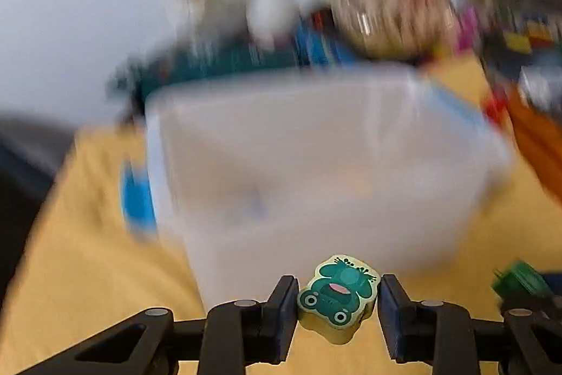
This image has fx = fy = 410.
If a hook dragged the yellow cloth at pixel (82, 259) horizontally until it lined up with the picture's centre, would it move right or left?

Right.

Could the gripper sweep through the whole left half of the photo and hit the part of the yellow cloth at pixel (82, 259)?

Yes.

